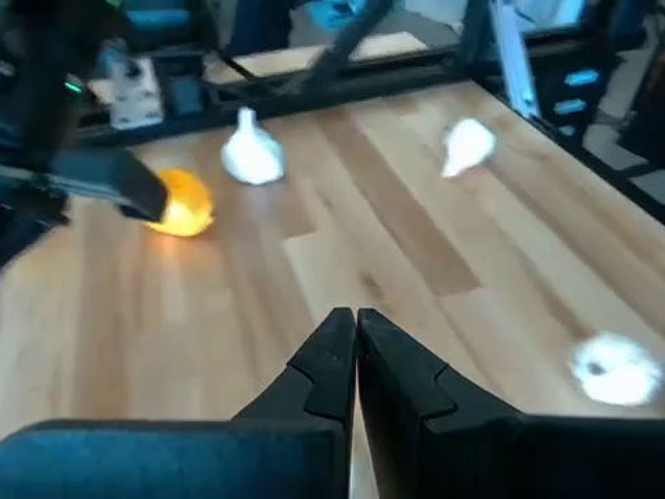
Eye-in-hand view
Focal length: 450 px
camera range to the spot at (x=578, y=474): 3.7 cm
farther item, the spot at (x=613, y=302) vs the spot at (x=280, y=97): The spot at (x=280, y=97)
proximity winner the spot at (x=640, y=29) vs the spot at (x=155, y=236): The spot at (x=155, y=236)
